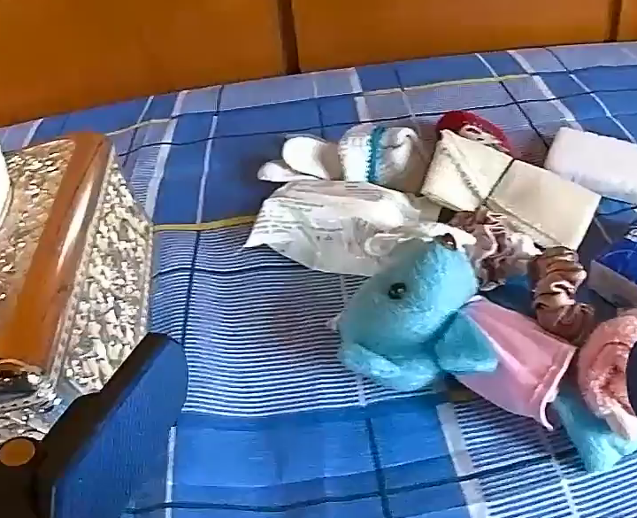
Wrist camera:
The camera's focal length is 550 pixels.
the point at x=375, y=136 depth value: 35 cm
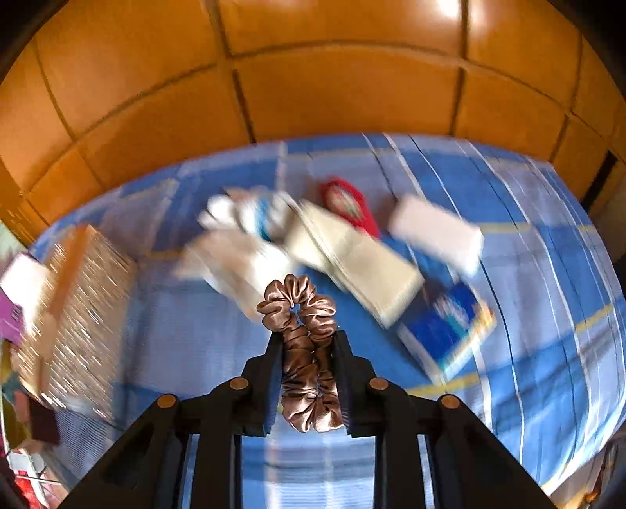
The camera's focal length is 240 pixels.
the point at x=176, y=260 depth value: 24 cm
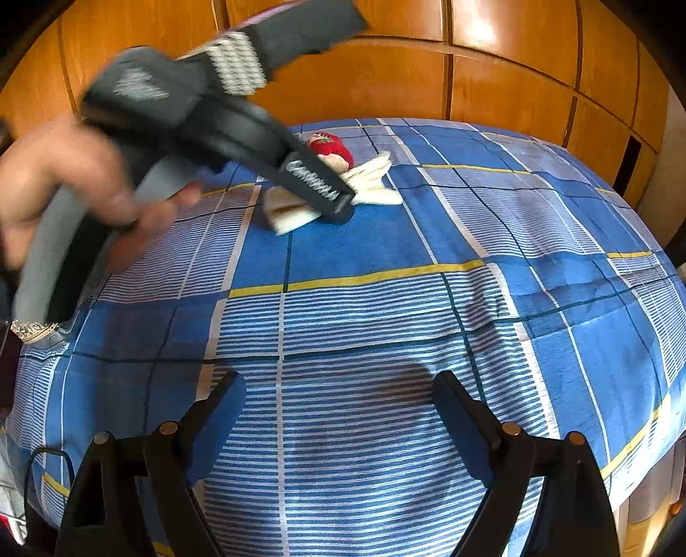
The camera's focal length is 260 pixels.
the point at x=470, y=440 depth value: 7 cm
